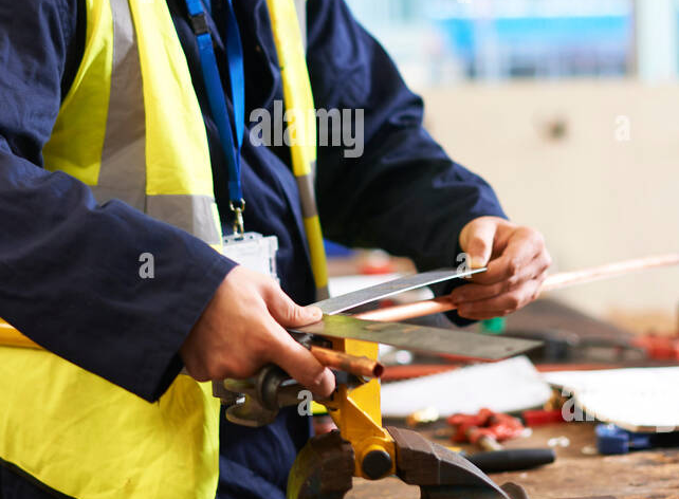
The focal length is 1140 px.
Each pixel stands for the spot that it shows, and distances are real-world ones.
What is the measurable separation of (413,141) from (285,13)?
11.5 inches

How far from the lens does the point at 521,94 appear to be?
5191mm

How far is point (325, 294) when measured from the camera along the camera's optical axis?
155 cm

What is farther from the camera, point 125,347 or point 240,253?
point 240,253

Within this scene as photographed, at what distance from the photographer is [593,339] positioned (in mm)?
2423

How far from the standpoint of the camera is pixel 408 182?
1.67 metres

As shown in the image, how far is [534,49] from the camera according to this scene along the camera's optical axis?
5472 millimetres

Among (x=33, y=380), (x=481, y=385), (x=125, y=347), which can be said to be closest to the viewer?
(x=125, y=347)

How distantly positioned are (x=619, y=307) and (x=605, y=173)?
23.4 inches

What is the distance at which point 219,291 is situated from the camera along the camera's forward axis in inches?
41.5

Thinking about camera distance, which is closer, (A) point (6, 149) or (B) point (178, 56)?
(A) point (6, 149)

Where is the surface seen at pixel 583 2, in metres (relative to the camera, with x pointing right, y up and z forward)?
(1.16, 1.18, 5.43)

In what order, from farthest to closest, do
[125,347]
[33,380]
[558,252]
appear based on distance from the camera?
1. [558,252]
2. [33,380]
3. [125,347]

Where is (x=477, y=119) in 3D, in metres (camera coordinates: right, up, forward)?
(0.63, 0.60, 5.23)

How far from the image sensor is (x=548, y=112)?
5169mm

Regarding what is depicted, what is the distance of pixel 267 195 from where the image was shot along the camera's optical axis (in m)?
1.46

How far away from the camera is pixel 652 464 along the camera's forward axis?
61.2 inches

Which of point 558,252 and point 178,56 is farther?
point 558,252

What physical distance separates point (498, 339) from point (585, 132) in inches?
170

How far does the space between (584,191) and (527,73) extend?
0.70 meters

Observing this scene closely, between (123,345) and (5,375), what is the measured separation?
30 centimetres

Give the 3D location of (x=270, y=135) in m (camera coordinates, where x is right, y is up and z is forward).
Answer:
(-0.09, 0.15, 1.50)

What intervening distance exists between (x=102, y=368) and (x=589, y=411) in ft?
2.77
